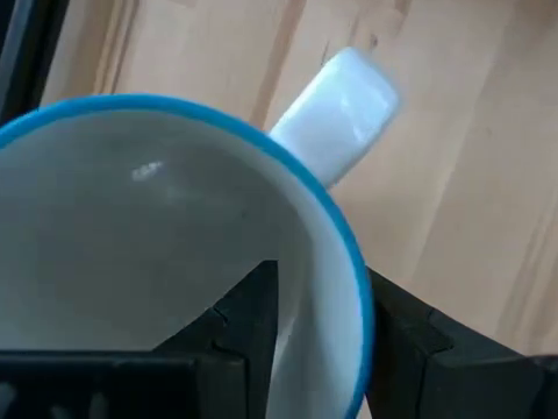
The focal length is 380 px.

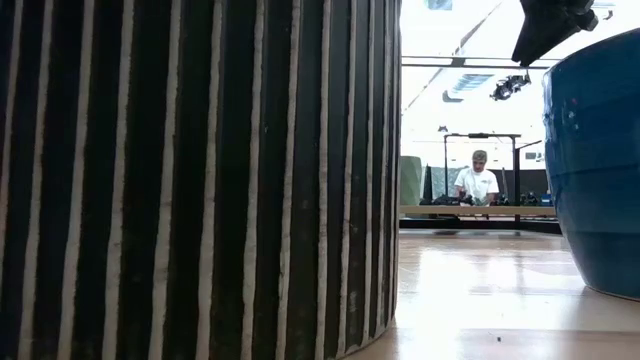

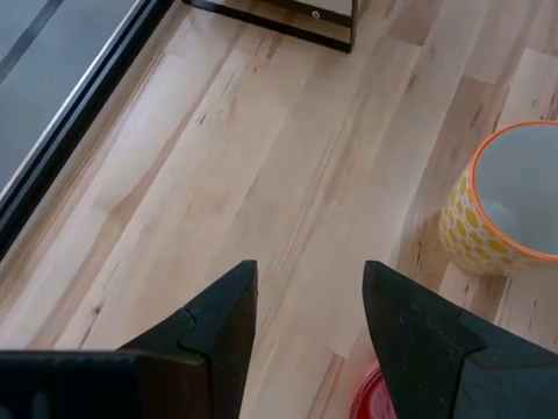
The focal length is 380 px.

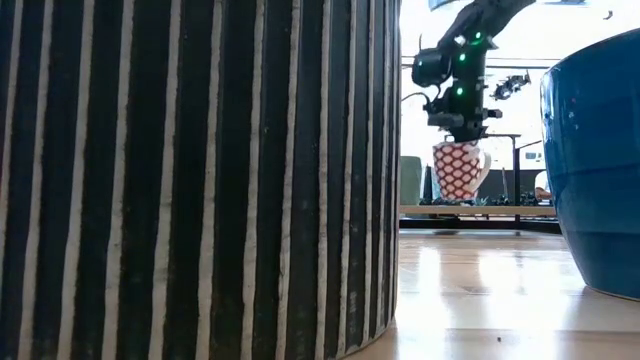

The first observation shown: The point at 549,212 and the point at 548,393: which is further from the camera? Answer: The point at 549,212.
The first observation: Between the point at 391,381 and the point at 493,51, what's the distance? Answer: 15.8 centimeters.
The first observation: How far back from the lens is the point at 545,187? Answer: 17.1 centimeters.
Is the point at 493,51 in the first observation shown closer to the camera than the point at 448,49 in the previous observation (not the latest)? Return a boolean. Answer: True
